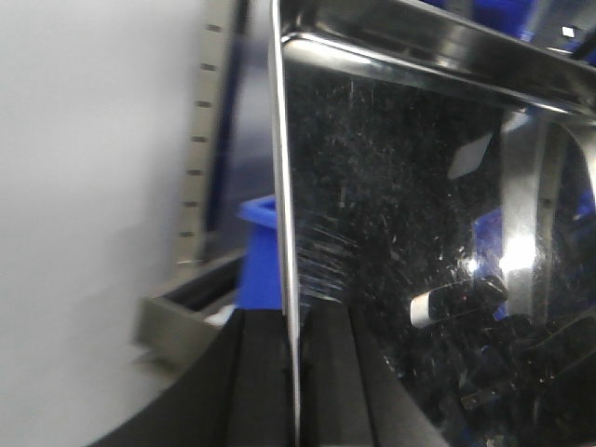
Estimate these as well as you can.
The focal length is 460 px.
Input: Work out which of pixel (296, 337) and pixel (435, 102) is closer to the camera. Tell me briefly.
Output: Of pixel (296, 337) and pixel (435, 102), nearest the camera position is pixel (296, 337).
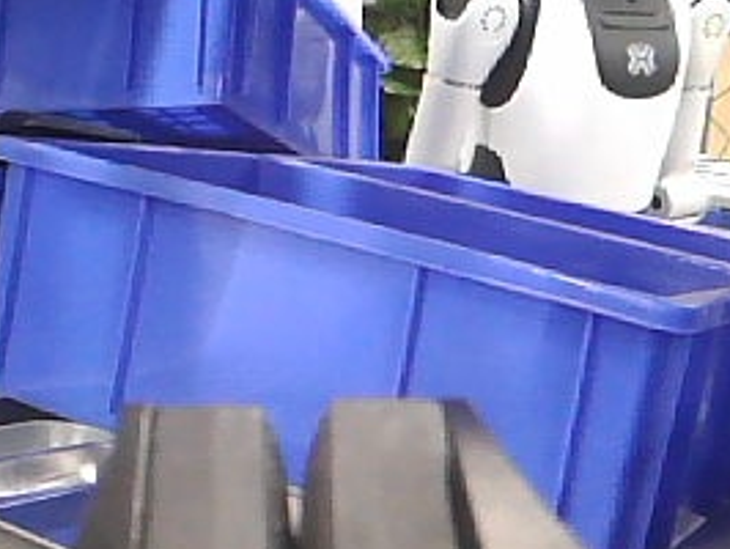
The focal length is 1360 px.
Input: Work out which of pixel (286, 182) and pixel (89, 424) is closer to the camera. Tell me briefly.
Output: Of pixel (286, 182) and pixel (89, 424), nearest the camera position is pixel (89, 424).
